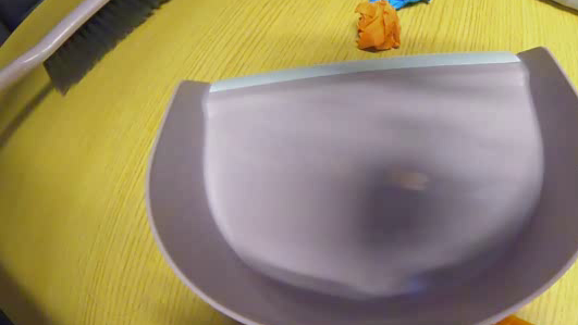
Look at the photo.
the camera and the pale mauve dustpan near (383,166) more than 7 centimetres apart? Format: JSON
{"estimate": true}
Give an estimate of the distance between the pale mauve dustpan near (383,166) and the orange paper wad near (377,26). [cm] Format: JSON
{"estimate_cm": 10.3}
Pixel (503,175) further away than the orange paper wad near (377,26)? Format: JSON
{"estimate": false}
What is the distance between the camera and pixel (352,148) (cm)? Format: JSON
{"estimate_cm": 16.2}
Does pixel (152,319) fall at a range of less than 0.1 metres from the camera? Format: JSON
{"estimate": false}
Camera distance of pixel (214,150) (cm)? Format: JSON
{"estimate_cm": 18.3}
